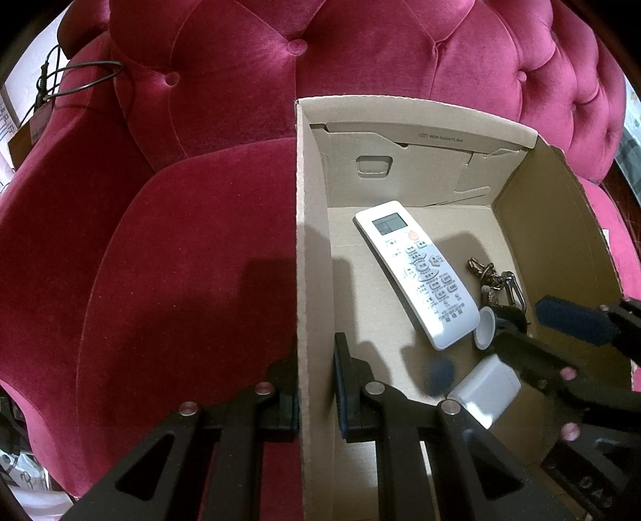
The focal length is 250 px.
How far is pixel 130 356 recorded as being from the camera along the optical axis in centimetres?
17.7

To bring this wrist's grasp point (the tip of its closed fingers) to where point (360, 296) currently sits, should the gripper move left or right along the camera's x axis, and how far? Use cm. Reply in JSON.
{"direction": "right", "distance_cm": 3.6}

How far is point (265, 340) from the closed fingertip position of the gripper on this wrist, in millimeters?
63

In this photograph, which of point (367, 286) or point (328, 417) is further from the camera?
point (367, 286)

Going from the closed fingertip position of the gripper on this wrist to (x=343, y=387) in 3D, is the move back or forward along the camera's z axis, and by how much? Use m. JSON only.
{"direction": "back", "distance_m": 0.049}

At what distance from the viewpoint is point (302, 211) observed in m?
0.095

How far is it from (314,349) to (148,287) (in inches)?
8.39

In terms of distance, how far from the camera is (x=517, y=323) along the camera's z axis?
0.442 ft

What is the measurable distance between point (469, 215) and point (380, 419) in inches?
9.23

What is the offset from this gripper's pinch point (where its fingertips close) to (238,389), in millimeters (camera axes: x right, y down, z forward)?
(-56, 49, 32)

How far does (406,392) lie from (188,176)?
0.354 metres

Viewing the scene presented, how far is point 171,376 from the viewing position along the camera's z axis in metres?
0.169

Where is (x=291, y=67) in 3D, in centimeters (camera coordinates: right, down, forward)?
(-2.9, -26.1, 22.7)

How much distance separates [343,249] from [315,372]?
0.146 m

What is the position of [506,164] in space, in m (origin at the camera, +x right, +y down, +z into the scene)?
(0.179, -0.104, 0.162)

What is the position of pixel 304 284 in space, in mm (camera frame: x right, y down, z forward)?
(-3, 3, 83)

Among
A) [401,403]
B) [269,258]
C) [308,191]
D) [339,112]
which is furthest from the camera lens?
[269,258]

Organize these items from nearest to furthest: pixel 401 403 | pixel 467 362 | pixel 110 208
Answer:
pixel 401 403 → pixel 467 362 → pixel 110 208

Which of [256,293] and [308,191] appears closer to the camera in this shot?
[308,191]

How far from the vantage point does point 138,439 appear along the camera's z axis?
5.60 inches

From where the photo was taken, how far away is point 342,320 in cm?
18.5

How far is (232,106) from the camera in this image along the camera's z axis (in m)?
0.267

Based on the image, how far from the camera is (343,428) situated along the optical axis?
0.223 feet

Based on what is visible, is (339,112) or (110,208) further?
(110,208)

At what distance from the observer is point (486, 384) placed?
130 mm

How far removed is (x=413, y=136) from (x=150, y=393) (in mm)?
299

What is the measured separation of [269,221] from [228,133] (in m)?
0.188
